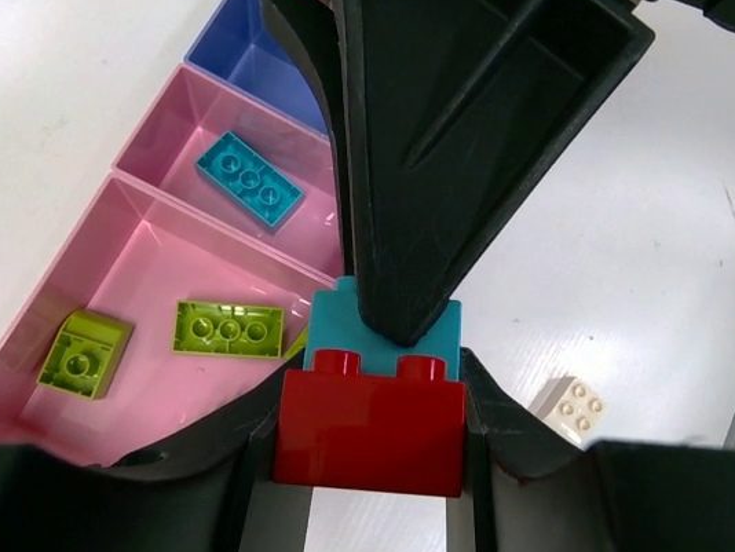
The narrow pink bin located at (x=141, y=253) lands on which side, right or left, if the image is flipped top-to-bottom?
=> Left.
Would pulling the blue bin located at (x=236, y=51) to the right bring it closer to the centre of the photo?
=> Yes.
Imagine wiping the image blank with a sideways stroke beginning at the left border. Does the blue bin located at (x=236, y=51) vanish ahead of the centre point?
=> Yes.
